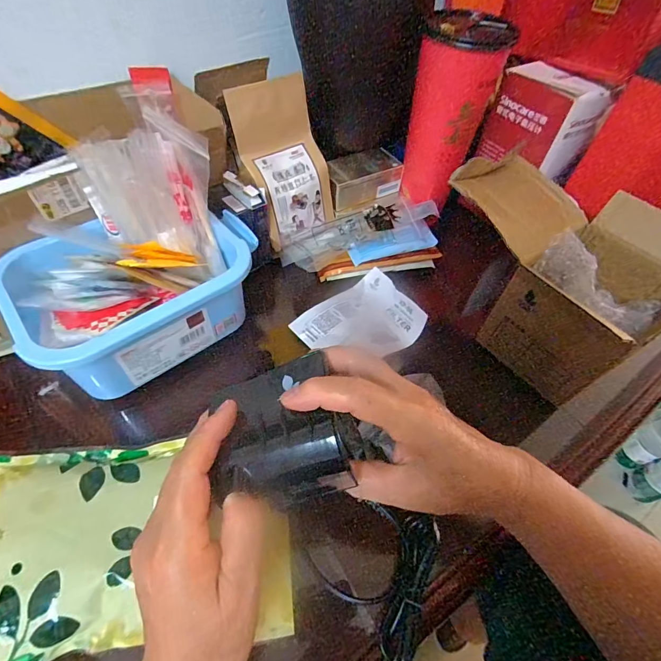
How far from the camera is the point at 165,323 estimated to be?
33.1cm

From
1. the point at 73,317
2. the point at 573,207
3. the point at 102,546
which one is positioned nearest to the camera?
the point at 102,546

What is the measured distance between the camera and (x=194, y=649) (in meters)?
0.19

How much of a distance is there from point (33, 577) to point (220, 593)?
0.15 meters

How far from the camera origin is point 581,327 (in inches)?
12.52

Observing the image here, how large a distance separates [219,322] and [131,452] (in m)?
0.14

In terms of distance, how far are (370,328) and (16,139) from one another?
1.429 feet

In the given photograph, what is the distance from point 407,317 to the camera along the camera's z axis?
0.44 metres

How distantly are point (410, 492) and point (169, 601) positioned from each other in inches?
5.40

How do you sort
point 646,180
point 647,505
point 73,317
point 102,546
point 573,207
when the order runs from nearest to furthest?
point 102,546
point 73,317
point 573,207
point 646,180
point 647,505

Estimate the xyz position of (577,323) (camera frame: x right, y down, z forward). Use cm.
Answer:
(21.0, -0.6, 32.0)

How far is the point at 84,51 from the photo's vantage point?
410 mm

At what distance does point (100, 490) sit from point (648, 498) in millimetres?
1015

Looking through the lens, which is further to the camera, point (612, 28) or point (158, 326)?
point (612, 28)

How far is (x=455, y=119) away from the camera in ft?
1.38

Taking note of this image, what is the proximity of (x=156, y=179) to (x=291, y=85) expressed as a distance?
0.20m

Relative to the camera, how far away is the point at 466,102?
15.95 inches

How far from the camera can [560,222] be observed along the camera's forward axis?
1.204 ft

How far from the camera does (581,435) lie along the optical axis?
406 millimetres

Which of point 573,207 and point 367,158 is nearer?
point 573,207

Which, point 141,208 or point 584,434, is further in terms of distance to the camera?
point 584,434

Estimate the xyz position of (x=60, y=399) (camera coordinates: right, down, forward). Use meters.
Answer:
(-0.285, 0.073, 0.404)

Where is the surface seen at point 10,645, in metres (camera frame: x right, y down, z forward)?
(-0.199, 0.196, 0.241)
